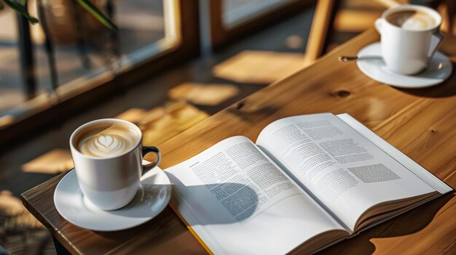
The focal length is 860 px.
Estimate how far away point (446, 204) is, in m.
1.08
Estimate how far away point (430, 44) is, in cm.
128.0
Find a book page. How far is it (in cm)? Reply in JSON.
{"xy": [338, 164], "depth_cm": 109.5}
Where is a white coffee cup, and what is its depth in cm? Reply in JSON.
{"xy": [111, 167], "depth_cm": 98.7}
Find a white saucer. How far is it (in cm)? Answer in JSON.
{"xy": [115, 218], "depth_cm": 102.4}
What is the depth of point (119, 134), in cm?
102.6
